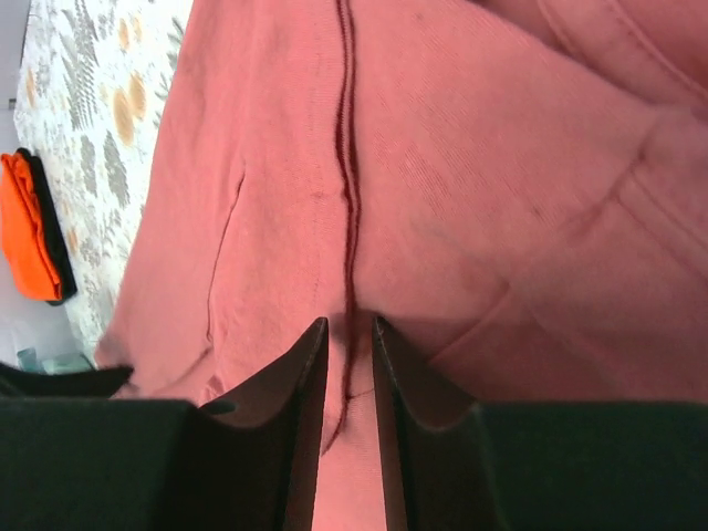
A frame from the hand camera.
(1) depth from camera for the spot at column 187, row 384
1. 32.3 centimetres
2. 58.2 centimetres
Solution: 1. 32.3 centimetres
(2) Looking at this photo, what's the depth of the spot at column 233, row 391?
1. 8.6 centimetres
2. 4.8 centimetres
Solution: 1. 8.6 centimetres
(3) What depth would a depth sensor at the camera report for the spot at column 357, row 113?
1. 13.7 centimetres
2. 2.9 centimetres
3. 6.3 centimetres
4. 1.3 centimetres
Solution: 1. 13.7 centimetres
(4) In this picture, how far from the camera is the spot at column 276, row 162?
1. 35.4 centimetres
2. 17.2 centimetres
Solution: 2. 17.2 centimetres
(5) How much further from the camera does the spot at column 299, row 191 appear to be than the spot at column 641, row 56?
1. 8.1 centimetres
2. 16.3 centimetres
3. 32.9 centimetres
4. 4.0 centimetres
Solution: 1. 8.1 centimetres
